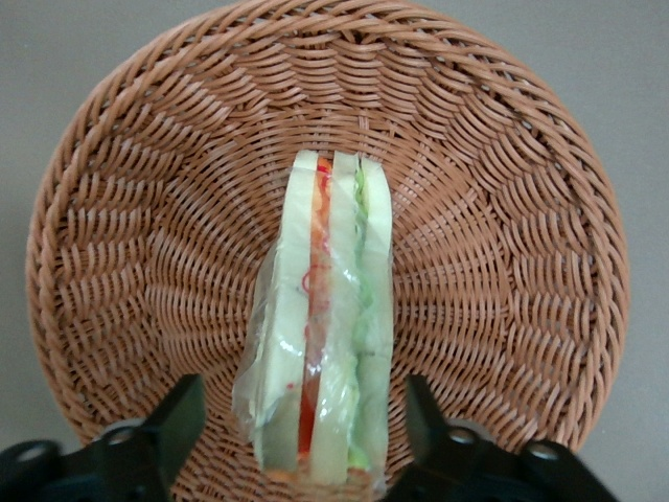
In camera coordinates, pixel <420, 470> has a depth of 8.9 cm.
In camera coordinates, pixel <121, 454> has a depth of 10.2 cm.
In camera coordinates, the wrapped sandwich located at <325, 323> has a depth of 14.5 cm.
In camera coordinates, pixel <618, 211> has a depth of 17.9 cm.
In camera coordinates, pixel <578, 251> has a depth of 19.0 cm.
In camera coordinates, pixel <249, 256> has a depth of 24.0 cm.
